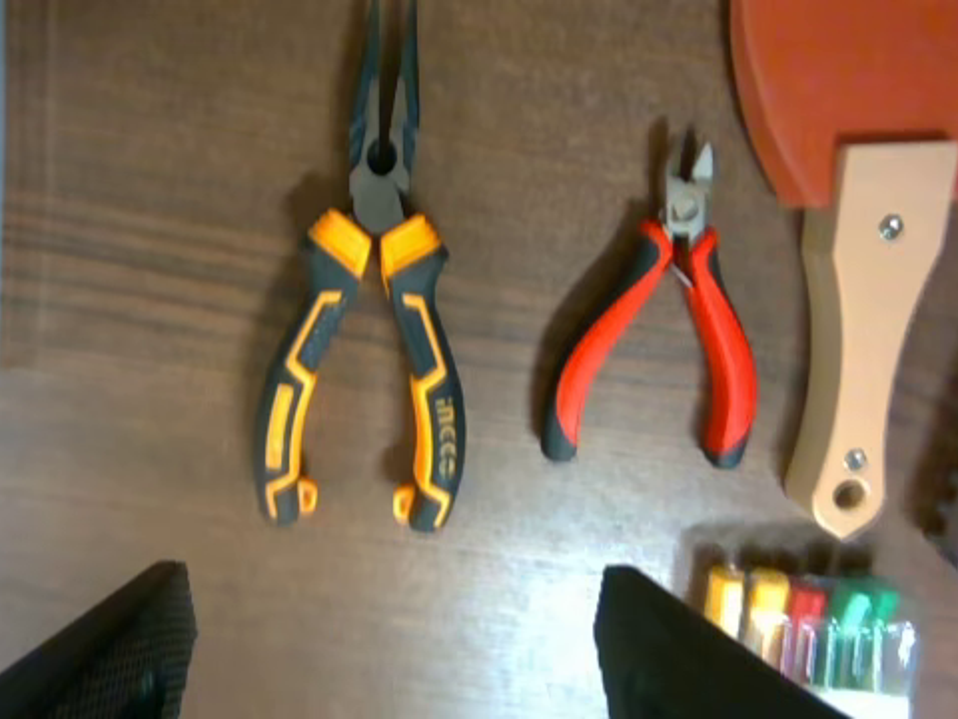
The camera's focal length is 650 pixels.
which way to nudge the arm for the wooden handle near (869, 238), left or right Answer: right
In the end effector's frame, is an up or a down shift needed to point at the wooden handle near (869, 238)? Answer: up
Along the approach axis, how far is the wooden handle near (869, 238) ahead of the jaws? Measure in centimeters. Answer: roughly 12.3 cm
